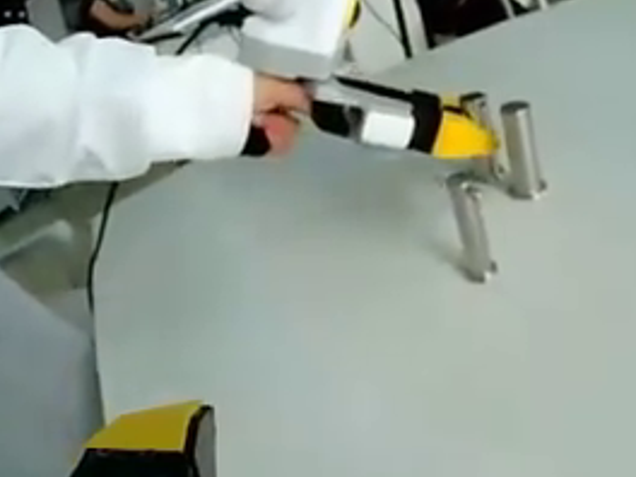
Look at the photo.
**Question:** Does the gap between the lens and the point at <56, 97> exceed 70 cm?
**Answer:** No.

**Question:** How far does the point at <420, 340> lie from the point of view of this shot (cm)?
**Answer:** Roughly 25.2 cm from the viewpoint.

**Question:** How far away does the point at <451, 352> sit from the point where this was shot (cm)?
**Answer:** Estimated at 23.7 cm.

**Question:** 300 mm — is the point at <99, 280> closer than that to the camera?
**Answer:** No.

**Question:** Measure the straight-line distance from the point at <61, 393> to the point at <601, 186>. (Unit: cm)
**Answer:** roughly 38.8 cm

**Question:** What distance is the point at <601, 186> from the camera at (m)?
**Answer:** Approximately 0.298 m.

